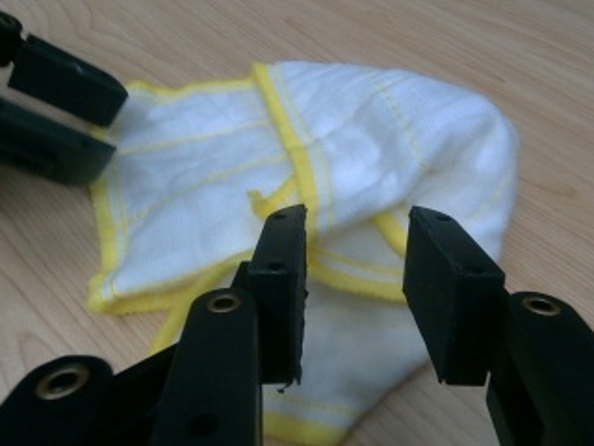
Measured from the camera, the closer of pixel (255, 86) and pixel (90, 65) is pixel (90, 65).
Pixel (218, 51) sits 0.259 m from the camera.
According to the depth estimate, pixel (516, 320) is 0.064 m from the camera.
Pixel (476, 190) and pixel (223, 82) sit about 0.162 m from each other.
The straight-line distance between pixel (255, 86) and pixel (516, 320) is 0.205 m.
